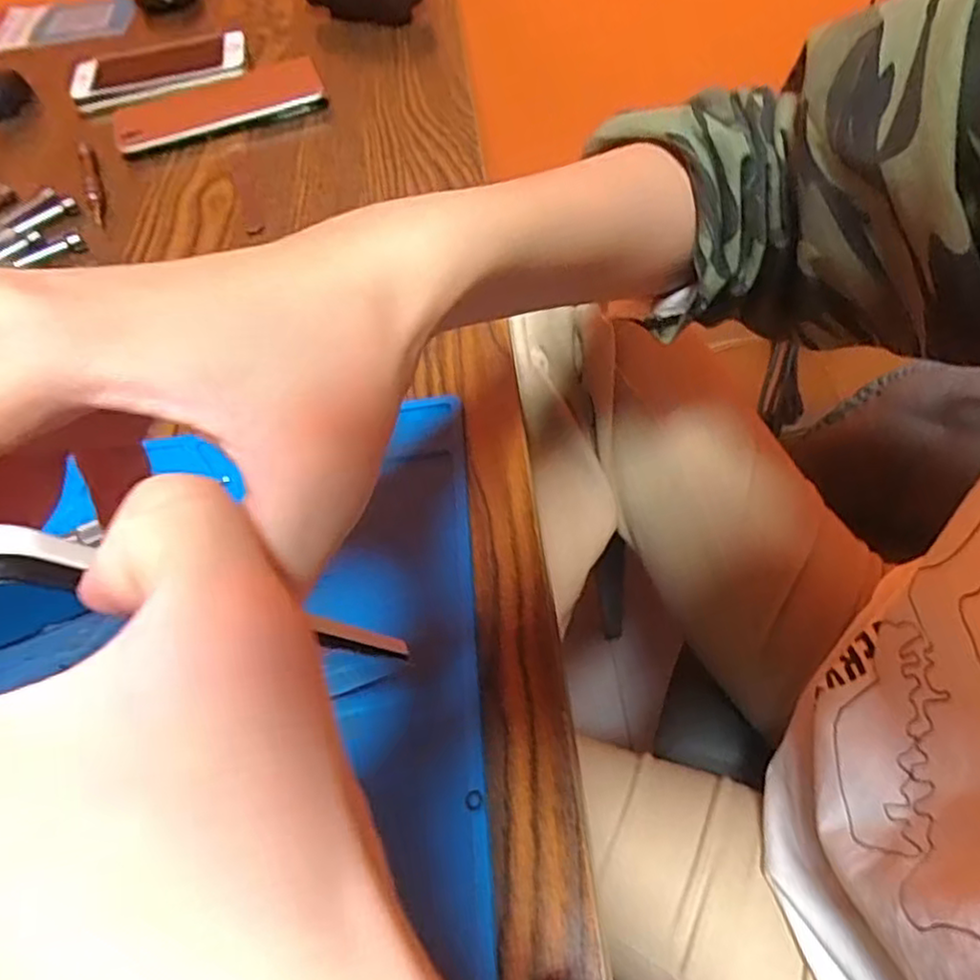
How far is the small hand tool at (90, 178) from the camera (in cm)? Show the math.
Edge pixels: (84, 141), (100, 226)
True span across the line of sight ~ 5.9 cm
Span in the image = sqrt((100 - 84)**2 + (226 - 141)**2) = 86 px
Focal length ~ 700 px
Distance from the camera = focal length * true span / span in the image = 700 * 5.9 / 86 = 48.0 cm
